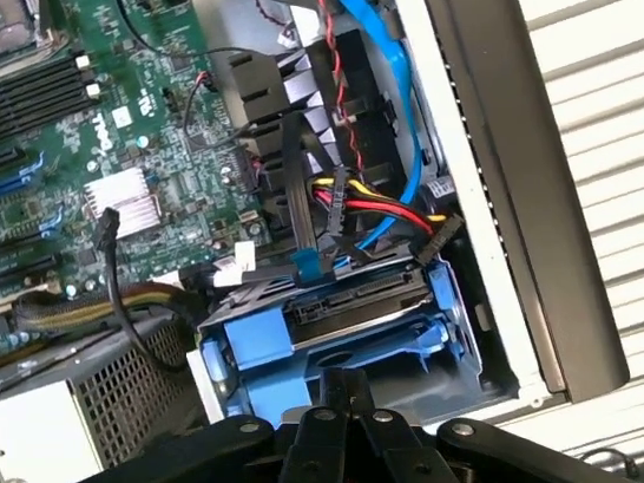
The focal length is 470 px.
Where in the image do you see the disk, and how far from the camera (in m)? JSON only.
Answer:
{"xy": [340, 304], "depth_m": 0.209}

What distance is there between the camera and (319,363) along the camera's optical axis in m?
0.24

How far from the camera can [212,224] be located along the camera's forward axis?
0.34 meters

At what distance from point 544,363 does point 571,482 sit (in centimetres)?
11.5

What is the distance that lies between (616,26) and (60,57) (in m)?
0.41

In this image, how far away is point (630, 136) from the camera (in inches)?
13.89

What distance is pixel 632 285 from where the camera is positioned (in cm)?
35.9

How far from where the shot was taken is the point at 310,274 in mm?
157

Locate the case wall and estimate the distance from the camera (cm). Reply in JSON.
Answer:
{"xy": [487, 203], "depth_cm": 18.9}

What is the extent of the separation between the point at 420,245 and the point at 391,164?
7.3 cm

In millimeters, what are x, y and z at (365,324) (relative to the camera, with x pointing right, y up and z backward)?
(19, -38, -211)

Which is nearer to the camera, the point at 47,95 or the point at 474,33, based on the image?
the point at 474,33

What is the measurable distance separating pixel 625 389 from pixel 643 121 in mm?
205

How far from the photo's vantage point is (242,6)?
343 mm

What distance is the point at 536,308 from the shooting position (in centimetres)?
18.9

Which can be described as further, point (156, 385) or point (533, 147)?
point (156, 385)

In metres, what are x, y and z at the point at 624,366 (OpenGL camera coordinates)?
(0.126, -0.052, -0.194)

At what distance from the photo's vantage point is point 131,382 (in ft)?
0.81
